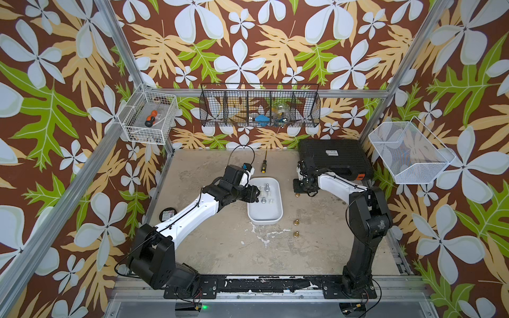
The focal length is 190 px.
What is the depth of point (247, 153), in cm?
122.7
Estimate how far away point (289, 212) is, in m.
0.96
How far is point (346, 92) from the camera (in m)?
0.96
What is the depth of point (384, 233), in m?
0.54
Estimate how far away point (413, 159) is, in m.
0.82
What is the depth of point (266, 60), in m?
0.84
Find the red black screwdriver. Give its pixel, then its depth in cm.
(150, 119), 80.7 cm
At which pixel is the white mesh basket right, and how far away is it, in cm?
(411, 155), 83.0 cm
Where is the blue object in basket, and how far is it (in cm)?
(262, 120), 97.5 cm
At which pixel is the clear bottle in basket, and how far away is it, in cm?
(281, 110), 93.2 cm
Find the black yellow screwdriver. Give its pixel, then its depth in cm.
(263, 170), 111.2 cm
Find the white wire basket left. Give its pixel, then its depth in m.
(147, 117), 0.817 m
